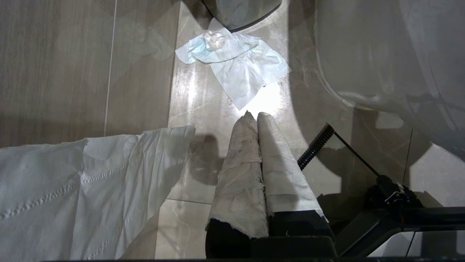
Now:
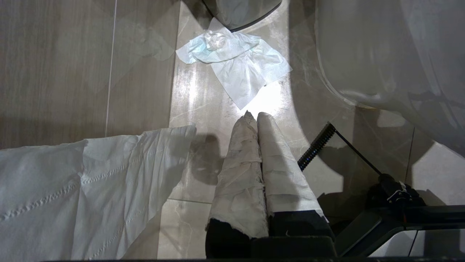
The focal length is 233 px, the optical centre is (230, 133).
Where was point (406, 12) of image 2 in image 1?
[405, 14]
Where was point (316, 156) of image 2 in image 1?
[315, 157]
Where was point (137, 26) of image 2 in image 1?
[137, 25]
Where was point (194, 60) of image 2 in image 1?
[194, 60]
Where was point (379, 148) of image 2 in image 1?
[377, 150]
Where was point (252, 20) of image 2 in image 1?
[252, 21]
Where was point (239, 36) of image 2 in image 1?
[239, 37]
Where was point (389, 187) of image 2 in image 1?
[387, 188]
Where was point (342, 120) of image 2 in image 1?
[340, 121]
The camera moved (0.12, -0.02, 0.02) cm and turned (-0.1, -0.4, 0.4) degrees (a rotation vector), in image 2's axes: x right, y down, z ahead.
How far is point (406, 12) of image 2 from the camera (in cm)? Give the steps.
Match in image 1: (405, 14)
Lens distortion: small
With the camera's turn undone = (405, 14) rotated by (0.1, 0.4, -0.4) degrees = (407, 12)
Shift in x = 407 - 406 = 1 px, too small to triangulate
Estimated depth ≈ 24.2 cm
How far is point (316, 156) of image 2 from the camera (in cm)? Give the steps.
Match in image 1: (315, 157)
Lens distortion: small
With the camera's turn undone = (315, 157) rotated by (0.1, 0.4, -0.4) degrees = (317, 156)
Shift in x = 317 - 316 = 1 px, too small to triangulate
Estimated depth ≈ 59.5 cm
